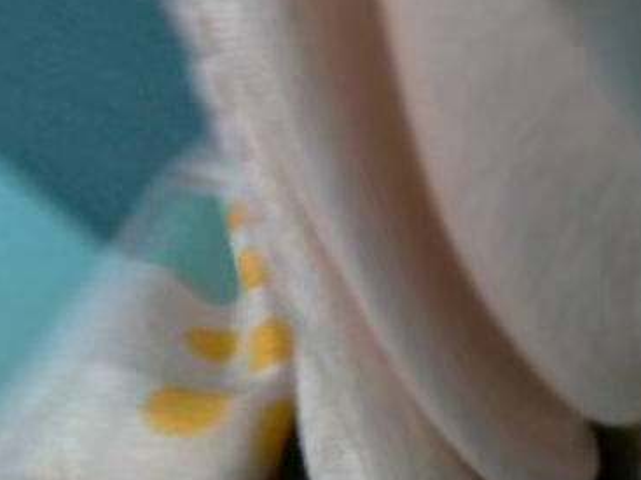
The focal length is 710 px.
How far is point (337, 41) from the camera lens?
0.064 meters

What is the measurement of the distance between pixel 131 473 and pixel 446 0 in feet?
0.196

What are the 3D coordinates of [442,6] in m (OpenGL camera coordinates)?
(0.010, 0.020, -0.058)

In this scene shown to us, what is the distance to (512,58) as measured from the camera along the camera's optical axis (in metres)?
0.056

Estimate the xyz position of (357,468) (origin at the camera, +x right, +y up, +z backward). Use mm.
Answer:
(3, -21, -66)

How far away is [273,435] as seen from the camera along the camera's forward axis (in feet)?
0.246

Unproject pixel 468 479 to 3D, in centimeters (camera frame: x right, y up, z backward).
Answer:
(1.3, -2.1, -6.4)

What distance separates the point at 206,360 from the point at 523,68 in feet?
0.174

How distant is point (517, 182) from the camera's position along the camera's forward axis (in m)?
0.058

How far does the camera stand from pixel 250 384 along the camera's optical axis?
0.255ft

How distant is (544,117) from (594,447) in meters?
0.031

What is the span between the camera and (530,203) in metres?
0.058

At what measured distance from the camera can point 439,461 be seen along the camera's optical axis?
6.5 cm

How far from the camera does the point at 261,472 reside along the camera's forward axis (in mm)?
75

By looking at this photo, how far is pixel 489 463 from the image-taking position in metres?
0.064
